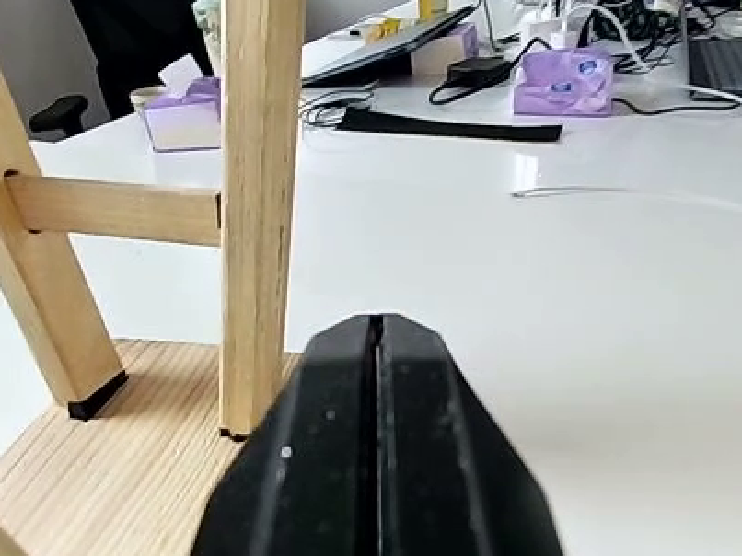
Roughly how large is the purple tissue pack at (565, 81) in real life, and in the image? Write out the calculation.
Real size ≈ 11.5 cm
Opposite edges: (518, 81), (612, 81)
Size in the image = 612 - 518 = 94 px
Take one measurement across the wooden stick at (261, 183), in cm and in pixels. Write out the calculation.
Real size ≈ 2.4 cm
Opposite edges: (226, 183), (292, 184)
Size in the image = √((292 - 226)² + (184 - 183)²) = 66 px
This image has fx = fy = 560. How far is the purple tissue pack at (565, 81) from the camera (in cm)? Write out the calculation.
Depth = focal length × real size / size in the image = 560 × 11.5 / 94 = 68.5 cm
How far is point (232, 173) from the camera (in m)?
0.20
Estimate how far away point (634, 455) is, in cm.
28.2
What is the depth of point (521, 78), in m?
0.73
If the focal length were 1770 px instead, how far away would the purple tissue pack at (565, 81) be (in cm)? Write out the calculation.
Depth = focal length × real size / size in the image = 1770 × 11.5 / 94 = 216.5 cm
